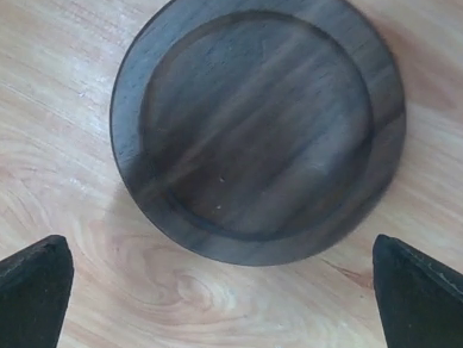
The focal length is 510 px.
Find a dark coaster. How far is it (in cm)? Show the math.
Location: (258, 109)
Edge pixels: (153, 222), (361, 14)
Apparent size = √((361 - 153)² + (222 - 14)²) = 294 px
True size ≈ 8.9 cm
Depth = focal length · true size / apparent size = 510 · 8.9 / 294 = 15.4 cm
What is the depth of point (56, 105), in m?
0.164
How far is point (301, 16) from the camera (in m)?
0.144
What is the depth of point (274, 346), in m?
0.184
